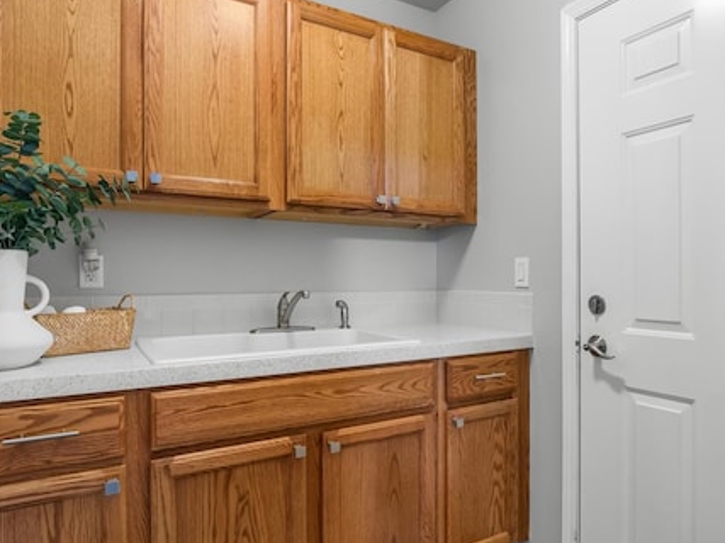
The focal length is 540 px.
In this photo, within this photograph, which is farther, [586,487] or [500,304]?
[500,304]

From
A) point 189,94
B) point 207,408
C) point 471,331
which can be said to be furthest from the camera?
point 471,331

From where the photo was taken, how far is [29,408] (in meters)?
1.31

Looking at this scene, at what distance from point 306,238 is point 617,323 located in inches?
50.4

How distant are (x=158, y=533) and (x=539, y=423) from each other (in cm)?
132

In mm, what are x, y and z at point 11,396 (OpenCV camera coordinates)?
(-785, 279, 1292)

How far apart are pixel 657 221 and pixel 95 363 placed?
165 centimetres

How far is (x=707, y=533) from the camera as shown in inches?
56.4

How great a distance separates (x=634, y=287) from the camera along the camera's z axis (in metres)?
1.63

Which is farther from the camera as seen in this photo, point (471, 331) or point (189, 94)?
point (471, 331)

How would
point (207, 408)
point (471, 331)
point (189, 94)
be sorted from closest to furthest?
point (207, 408)
point (189, 94)
point (471, 331)

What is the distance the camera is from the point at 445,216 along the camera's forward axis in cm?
226

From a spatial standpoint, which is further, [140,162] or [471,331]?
[471,331]

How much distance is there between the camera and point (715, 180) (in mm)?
1394

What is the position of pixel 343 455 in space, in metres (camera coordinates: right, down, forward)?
(-0.05, 0.56, 1.67)

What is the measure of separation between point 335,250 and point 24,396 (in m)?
1.32

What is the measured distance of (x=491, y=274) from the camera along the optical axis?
225 cm

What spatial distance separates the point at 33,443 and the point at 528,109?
74.1 inches

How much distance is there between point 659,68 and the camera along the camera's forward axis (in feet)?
5.07

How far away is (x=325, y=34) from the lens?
1985mm

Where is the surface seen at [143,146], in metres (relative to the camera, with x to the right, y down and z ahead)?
(-0.67, -0.39, 1.70)

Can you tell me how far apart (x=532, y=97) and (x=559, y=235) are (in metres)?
0.56

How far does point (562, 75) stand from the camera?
1.86 meters
